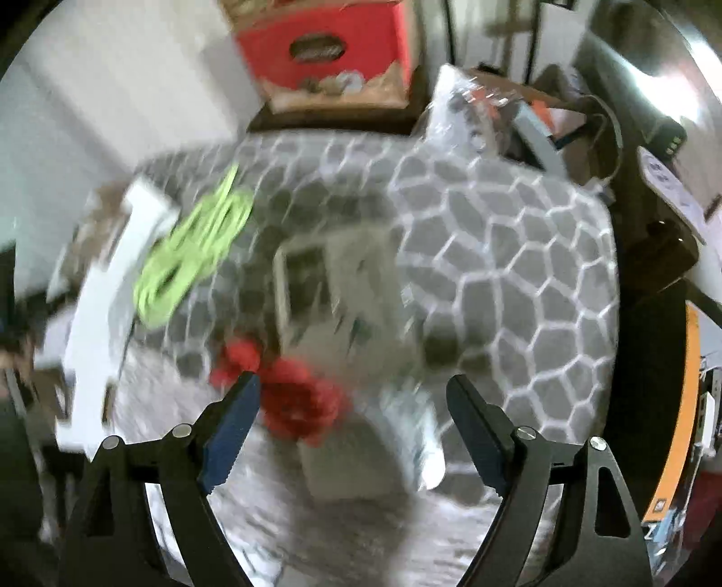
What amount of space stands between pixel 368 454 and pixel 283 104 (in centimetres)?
69.6

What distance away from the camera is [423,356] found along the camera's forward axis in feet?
0.490

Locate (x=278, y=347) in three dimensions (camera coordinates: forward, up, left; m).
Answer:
(0.168, -0.030, 0.047)

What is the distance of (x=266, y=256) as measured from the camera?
191 millimetres

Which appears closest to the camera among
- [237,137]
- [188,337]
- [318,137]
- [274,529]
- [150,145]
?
[274,529]

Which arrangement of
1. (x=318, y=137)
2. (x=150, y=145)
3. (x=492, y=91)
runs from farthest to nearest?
(x=492, y=91) > (x=150, y=145) > (x=318, y=137)

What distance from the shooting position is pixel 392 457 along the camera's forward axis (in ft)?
0.440

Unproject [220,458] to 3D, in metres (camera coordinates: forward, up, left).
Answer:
(0.064, -0.046, 0.039)

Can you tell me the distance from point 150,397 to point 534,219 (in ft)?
1.069

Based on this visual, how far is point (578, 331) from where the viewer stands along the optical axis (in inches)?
5.18

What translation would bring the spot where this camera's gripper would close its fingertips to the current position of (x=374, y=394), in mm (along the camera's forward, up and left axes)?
(18, -16, -10)

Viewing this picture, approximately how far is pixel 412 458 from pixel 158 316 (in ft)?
0.674

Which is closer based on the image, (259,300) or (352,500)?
(352,500)

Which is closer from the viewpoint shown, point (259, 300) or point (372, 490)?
point (372, 490)

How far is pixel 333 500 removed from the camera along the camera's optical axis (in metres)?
0.130

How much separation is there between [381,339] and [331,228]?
8.3 centimetres

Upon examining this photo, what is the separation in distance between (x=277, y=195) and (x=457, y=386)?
7.47 inches

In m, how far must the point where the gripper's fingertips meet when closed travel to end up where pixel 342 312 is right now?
0.048

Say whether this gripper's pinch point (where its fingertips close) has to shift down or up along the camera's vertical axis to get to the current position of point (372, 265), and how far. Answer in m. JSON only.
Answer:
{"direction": "up", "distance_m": 0.058}

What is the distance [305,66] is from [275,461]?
0.632 meters

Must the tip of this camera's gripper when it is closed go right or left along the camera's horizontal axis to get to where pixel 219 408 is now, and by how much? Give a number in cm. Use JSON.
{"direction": "left", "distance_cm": 4.5}

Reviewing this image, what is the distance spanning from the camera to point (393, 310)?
0.528 feet

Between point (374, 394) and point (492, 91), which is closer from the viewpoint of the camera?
point (374, 394)

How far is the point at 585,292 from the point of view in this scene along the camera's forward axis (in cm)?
13.7

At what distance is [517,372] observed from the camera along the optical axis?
0.135m

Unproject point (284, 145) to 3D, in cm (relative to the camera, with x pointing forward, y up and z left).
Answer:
(22.4, 14.4, 6.5)

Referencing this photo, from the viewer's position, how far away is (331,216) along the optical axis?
0.189 metres
